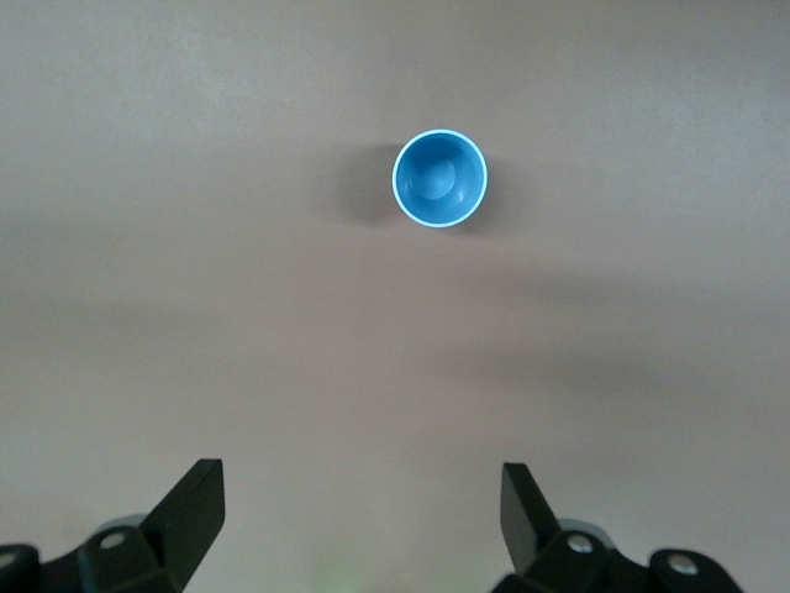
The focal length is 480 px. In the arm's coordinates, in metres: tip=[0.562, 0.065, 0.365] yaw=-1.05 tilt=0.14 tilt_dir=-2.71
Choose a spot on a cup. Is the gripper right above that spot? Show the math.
Cup: pixel (440, 172)
Spot straight below the gripper: (388, 269)
Gap right in the picture ≈ 0.054 m
Gap up in the picture ≈ 0.102 m
Picture right, in the arm's axes = (cos(yaw), sin(yaw)) = (cos(-1.05), sin(-1.05)) = (0.498, -0.867)
Picture up, in the arm's axes = (-sin(yaw), cos(yaw)) = (0.867, 0.498)
Move = gap right × picture right + gap up × picture up = 0.054 × (0.498, -0.867) + 0.102 × (0.867, 0.498) = (0.115, 0.004) m
New position = tip + move = (0.562, 0.065) + (0.115, 0.004) = (0.677, 0.069) m
Length of the move = √(0.115² + 0.004²) = 0.115 m
Lined up (within 0.02 m)? 0.115 ≥ 0.02, so no
